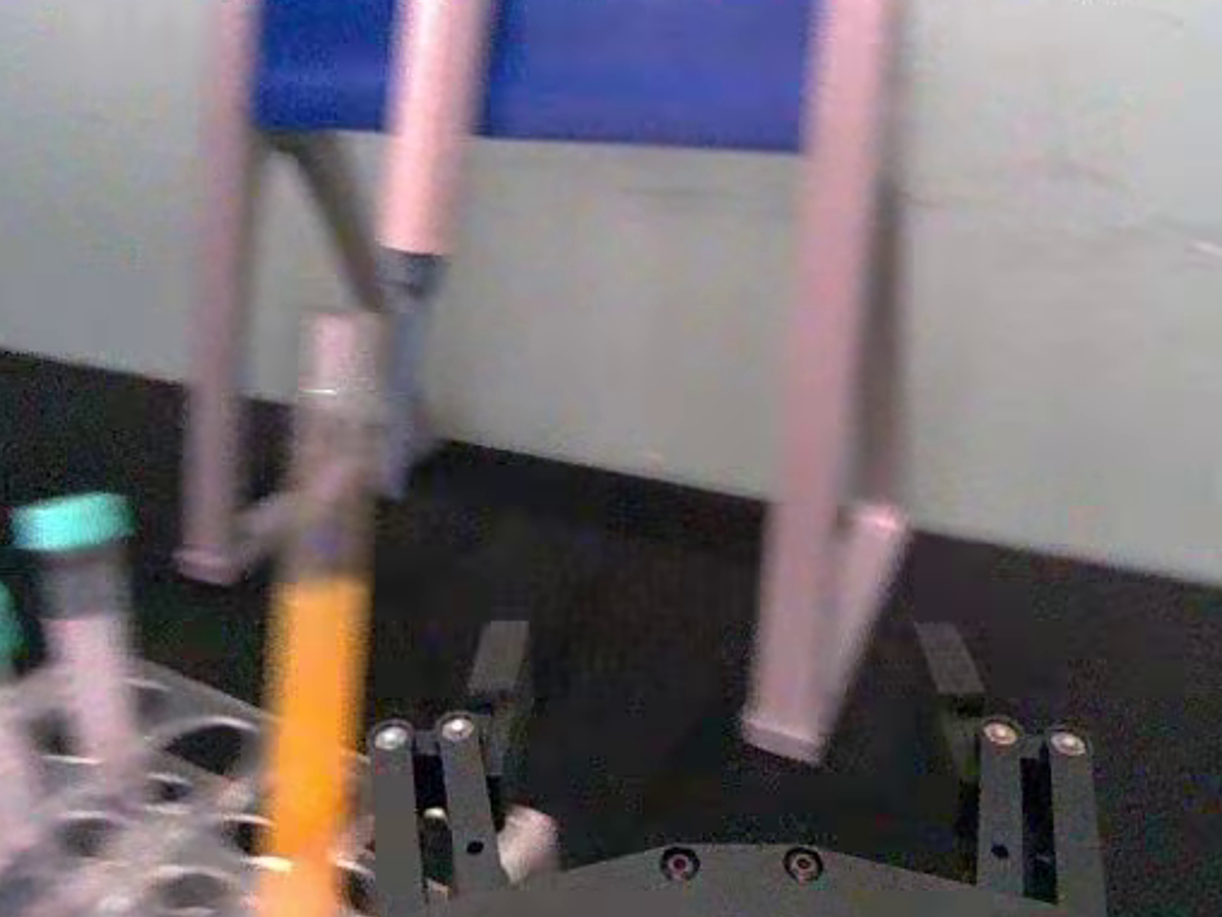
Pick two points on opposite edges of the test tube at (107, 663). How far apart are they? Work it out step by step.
Physical span ≈ 7.3 cm
Edge pixels: (66, 498), (132, 762)
Apparent span = sqrt((132 - 66)^2 + (762 - 498)^2) = 272 px
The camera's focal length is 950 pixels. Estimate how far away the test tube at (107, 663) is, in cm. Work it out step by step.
Distance from the camera = focal length * physical span / apparent span = 950 * 7.3 / 272 = 25.5 cm
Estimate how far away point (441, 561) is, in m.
0.45
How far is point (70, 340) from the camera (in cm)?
70.8
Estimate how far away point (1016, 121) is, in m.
0.40
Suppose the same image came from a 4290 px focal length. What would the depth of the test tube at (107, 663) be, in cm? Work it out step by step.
Distance from the camera = focal length * physical span / apparent span = 4290 * 7.3 / 272 = 115.1 cm
